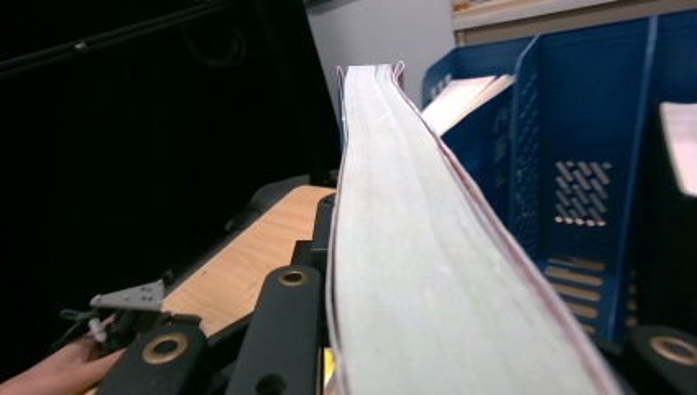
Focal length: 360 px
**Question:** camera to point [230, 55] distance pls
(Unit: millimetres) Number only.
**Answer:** 1567

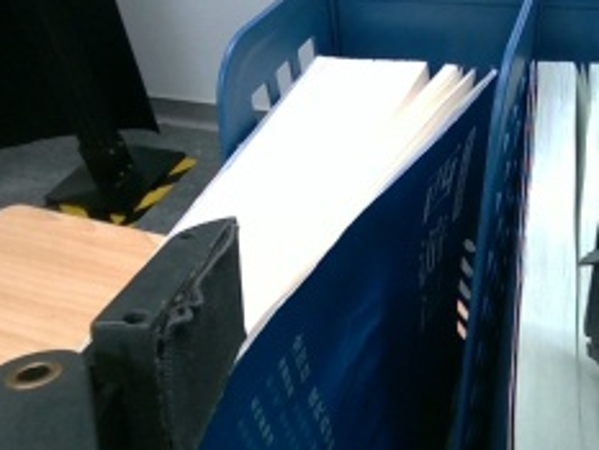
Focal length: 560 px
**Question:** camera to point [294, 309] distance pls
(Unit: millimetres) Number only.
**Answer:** 133

